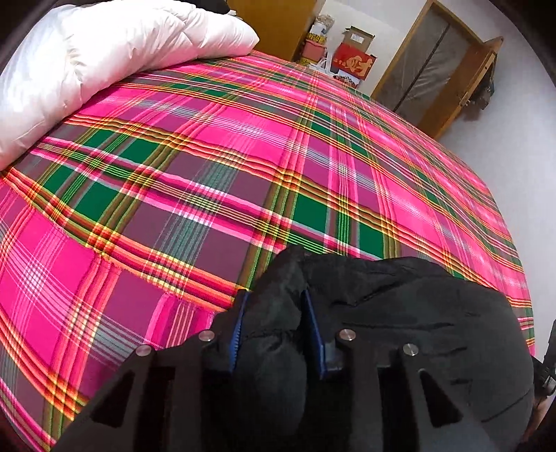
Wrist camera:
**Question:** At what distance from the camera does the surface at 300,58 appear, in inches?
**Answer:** around 60 inches

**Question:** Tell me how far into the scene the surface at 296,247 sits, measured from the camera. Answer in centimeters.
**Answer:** around 17 centimeters

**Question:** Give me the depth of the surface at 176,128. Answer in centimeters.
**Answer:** around 22 centimeters

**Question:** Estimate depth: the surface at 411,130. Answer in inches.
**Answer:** around 26 inches

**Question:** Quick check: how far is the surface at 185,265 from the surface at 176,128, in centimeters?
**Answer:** around 18 centimeters

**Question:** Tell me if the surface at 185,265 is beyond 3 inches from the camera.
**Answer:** yes

